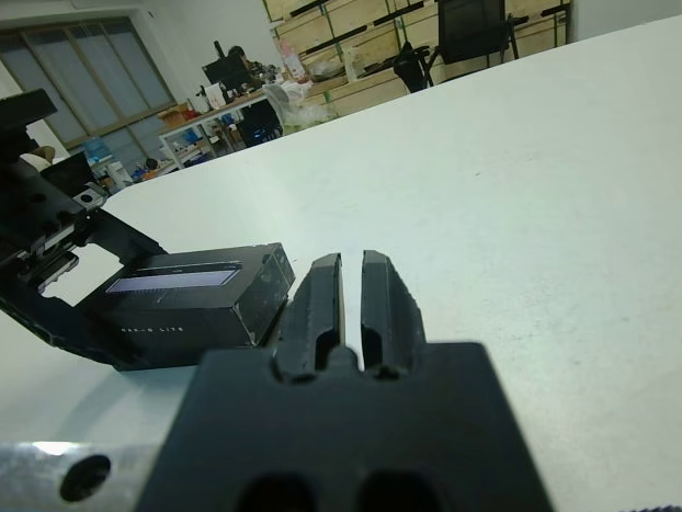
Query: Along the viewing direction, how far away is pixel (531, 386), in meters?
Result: 0.109 meters
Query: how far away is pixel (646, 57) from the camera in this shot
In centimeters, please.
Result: 34.3 centimeters
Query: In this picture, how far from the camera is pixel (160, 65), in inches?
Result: 175.6 inches
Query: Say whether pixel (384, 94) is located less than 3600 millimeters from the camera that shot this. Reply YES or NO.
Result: YES
